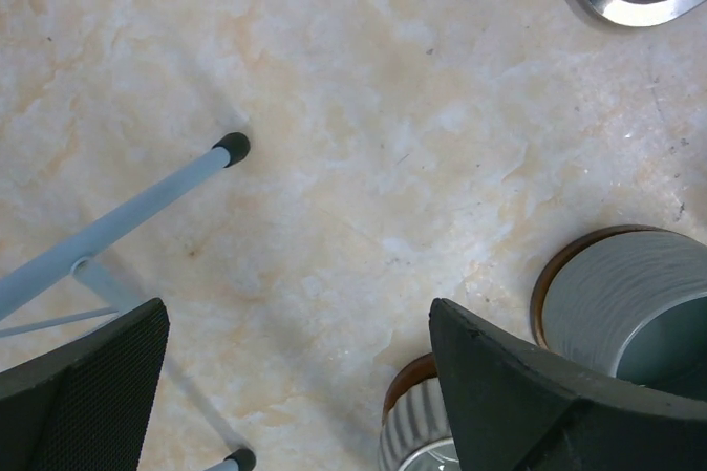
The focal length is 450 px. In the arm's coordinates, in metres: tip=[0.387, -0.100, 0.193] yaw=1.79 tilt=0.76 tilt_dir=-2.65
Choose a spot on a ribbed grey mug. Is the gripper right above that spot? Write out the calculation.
Ribbed grey mug: at (635, 291)
Spot straight below the gripper: (361, 245)
Offset right in the picture: about 0.137 m
Offset up in the picture: about -0.007 m
Picture right, in the arm's axes = (cos(yaw), sin(yaw)) = (cos(1.79), sin(1.79)) = (-0.217, 0.976)
Picture up, in the arm's axes = (-sin(yaw), cos(yaw)) = (-0.976, -0.217)
Move = offset right * picture right + offset up * picture up = 0.137 * (-0.217, 0.976) + (-0.007) * (-0.976, -0.217) = (-0.023, 0.135) m
Goal = tip + move = (0.387, -0.100) + (-0.023, 0.135) = (0.364, 0.035) m
Length of the move = sqrt((-0.023)^2 + 0.135^2) = 0.137 m
Lined up (within 0.02 m)? 0.137 >= 0.02, so no
